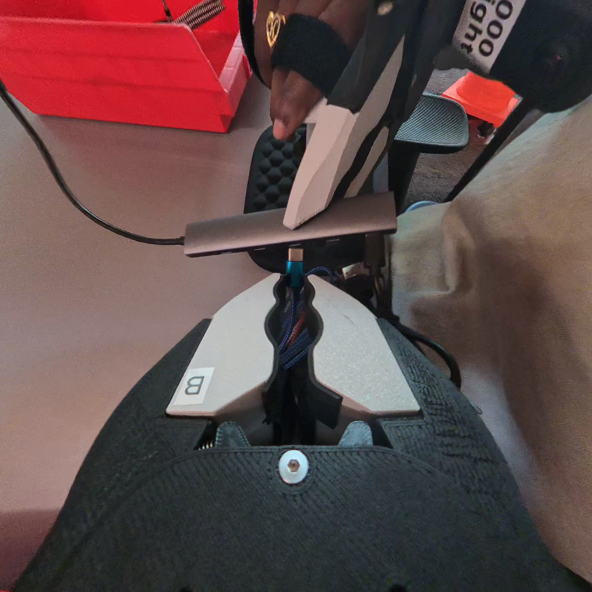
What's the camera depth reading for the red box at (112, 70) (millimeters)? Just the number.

242

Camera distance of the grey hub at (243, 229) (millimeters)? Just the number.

141

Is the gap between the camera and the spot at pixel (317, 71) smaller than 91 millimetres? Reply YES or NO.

NO

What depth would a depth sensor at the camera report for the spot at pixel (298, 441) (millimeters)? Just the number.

172

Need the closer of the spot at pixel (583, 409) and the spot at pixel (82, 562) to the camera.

spot at pixel (82, 562)

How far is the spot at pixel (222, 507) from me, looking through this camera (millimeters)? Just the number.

44

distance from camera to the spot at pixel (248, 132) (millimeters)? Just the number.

298

